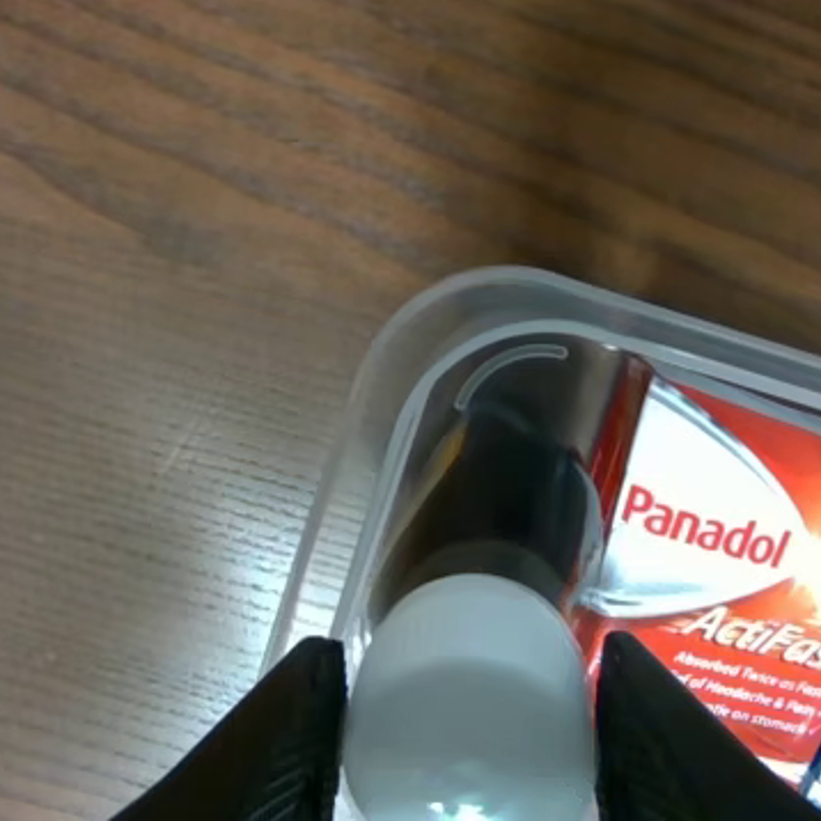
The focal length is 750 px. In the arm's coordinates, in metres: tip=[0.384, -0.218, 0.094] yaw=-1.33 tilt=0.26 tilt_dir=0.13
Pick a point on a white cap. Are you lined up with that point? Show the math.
White cap: at (468, 730)
Where the gripper would land: (443, 672)
Gap right in the image: about 0.001 m
Gap up in the image: about 0.009 m (as if seen from straight overhead; perspective puts the point's pixel below the landing spot)
Image right, in the arm's axes = (cos(yaw), sin(yaw)) = (cos(-1.33), sin(-1.33)) = (0.238, -0.971)
Image up, in the arm's axes = (-sin(yaw), cos(yaw)) = (0.971, 0.238)
Move = gap right * image right + gap up * image up = 0.001 * (0.238, -0.971) + 0.009 * (0.971, 0.238) = (0.009, 0.001) m
Target = tip + move = (0.384, -0.218) + (0.009, 0.001) = (0.393, -0.217) m
Length of the move = sqrt(0.009^2 + 0.001^2) = 0.009 m
Lined up (within 0.02 m)? 0.009 < 0.02, so yes
